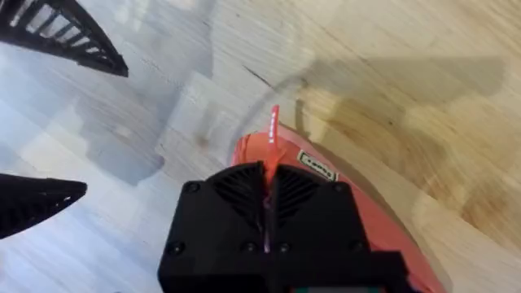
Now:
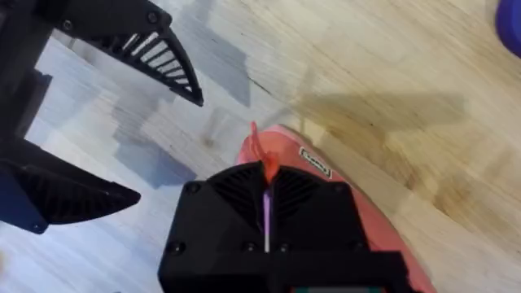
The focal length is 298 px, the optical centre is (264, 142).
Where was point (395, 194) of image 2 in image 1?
[415, 202]
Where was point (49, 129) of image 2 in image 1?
[31, 126]
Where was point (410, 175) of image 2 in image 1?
[435, 181]
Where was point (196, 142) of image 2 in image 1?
[189, 141]
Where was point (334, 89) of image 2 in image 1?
[346, 80]
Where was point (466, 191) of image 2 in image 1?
[501, 202]
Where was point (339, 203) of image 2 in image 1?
on the gripper
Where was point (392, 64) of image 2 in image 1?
[418, 50]
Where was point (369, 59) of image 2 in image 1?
[389, 44]
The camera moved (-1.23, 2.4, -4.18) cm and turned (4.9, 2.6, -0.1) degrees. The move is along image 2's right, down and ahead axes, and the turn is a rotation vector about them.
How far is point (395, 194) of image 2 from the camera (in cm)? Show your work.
Same point in image 1: (415, 202)
Lens distortion: small
Corrected for the turn = (415, 202) rotated by (-4.9, -2.6, 0.1) degrees = (401, 228)
Disparity in y = 228 - 194 = 34 px
Pixels from centre = 228 - 142 = 86 px
Depth = (focal length * move down - pixels from centre * move ahead) / disparity = (298 * 2.4 - 86 * (-4.18)) / 34 = (715.2 - (-359.48)) / 34 = 1074.68 / 34 = 31.6 cm
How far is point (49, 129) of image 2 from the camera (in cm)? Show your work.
Same point in image 1: (31, 126)
Lens distortion: small
Corrected for the turn = (31, 126) rotated by (-4.9, -2.6, 0.1) degrees = (9, 151)
Disparity in x = 9 - 49 = -40 px
Pixels from centre = 9 - 264 = -255 px
Depth = (focal length * move right - pixels from centre * move ahead) / disparity = (298 * (-1.23) - (-255) * (-4.18)) / (-40) = (-366.54 - 1065.9) / (-40) = -1432.44 / (-40) = 35.8 cm
